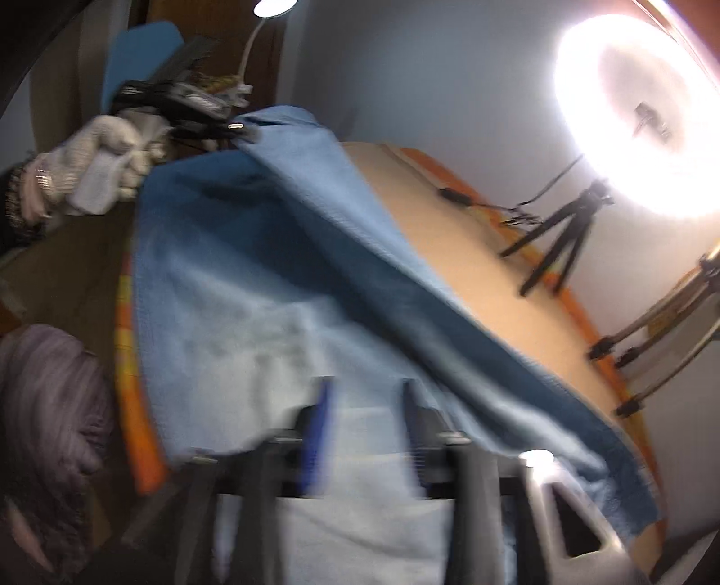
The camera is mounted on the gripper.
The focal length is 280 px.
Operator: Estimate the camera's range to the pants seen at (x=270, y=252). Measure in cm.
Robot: Looks like 29.2 centimeters.
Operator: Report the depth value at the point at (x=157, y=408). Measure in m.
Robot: 0.176 meters or so.
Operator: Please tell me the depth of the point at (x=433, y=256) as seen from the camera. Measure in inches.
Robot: The point at (x=433, y=256) sits about 14.3 inches away.
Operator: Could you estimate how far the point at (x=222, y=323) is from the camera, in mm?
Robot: Estimated at 229 millimeters.
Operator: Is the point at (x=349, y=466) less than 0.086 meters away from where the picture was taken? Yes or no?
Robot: no
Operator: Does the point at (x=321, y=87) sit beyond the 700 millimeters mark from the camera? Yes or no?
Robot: yes
